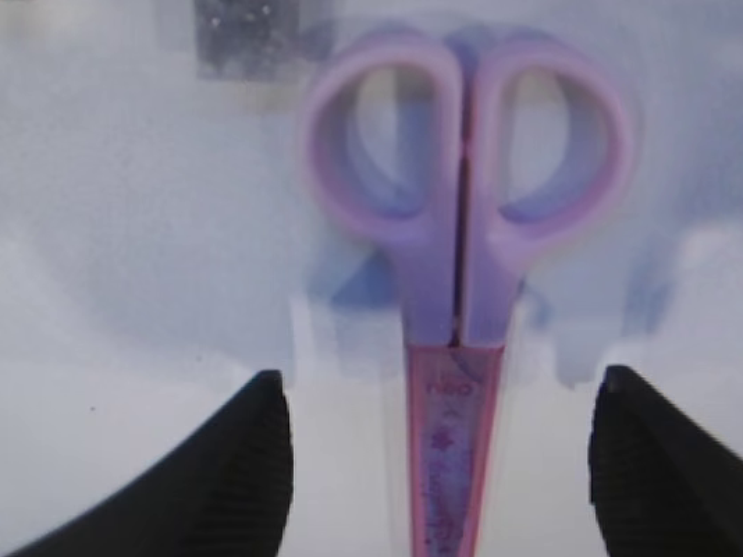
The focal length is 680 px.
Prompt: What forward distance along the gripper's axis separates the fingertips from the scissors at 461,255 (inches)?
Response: 0.3

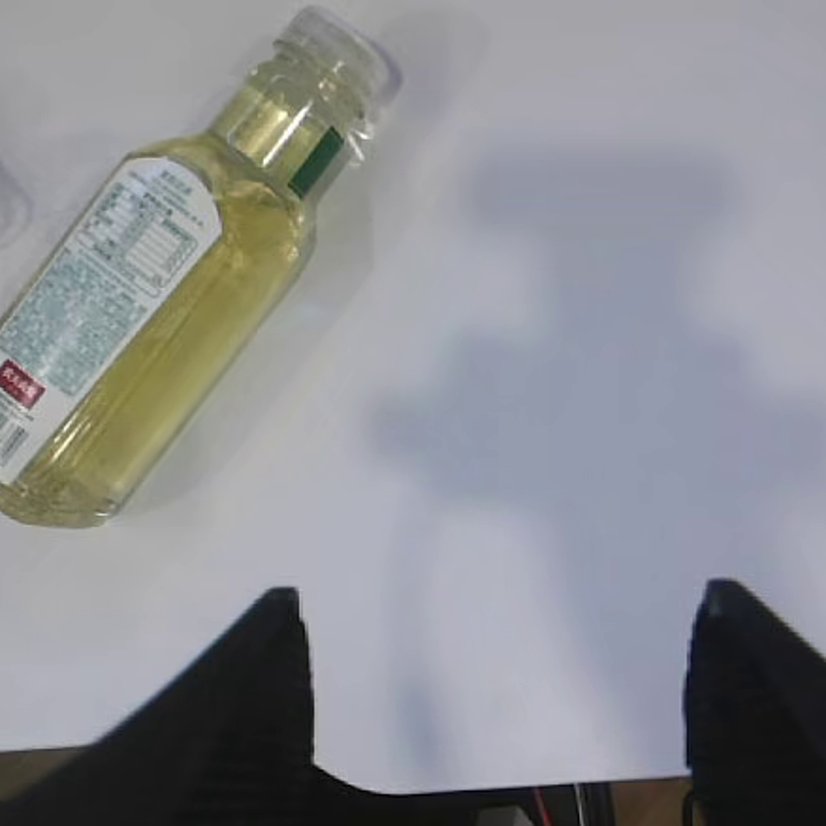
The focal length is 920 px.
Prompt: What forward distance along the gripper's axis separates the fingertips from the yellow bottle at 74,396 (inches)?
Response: 7.3

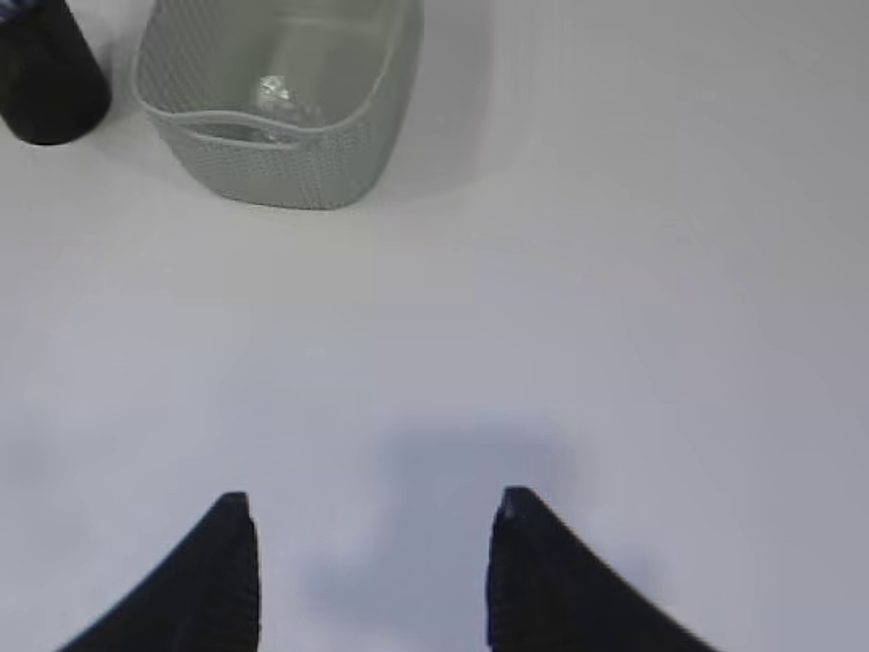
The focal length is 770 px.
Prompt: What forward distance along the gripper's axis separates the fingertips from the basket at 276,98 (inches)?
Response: 17.2

